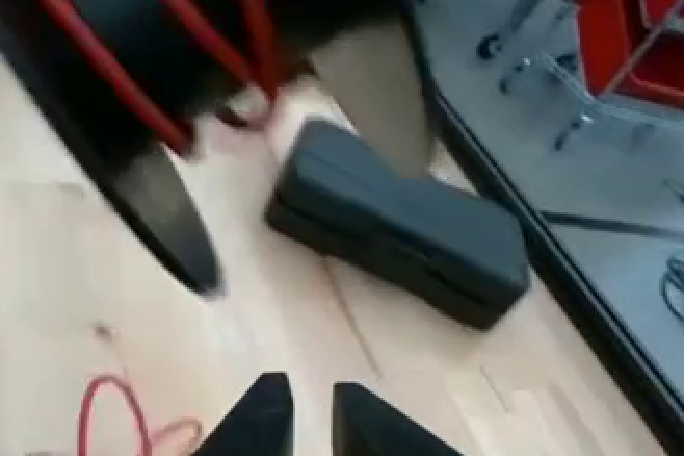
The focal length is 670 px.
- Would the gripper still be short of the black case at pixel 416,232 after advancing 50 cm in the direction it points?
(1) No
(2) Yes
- (1) No
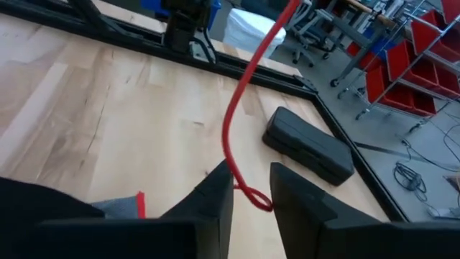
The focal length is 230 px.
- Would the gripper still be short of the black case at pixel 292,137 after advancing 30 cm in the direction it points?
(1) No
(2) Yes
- (1) No
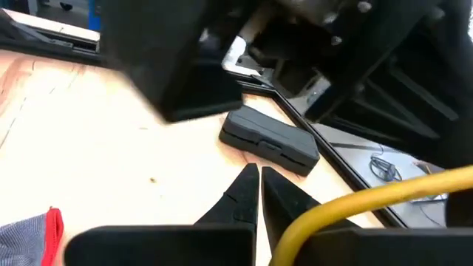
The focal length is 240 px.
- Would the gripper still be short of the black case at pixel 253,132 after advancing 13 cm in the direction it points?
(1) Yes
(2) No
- (1) Yes
